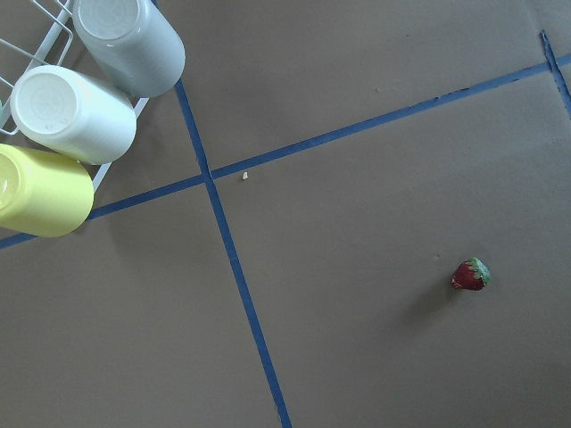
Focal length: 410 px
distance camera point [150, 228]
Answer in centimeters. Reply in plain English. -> Its depth is about 44.1 cm.
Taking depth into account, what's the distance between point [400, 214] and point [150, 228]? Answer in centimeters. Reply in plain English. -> approx 26.6 cm
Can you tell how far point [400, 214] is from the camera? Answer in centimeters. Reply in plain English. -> 44.1 cm or so.
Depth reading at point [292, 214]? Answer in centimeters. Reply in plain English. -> Around 44.1 cm.
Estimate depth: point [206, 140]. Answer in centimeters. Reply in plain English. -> Depth: 44.8 cm.
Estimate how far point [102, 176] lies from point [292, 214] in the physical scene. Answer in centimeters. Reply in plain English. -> 20.6 cm
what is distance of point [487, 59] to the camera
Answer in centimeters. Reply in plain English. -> Its depth is about 45.3 cm.
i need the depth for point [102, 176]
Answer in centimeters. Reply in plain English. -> Roughly 44.0 cm.
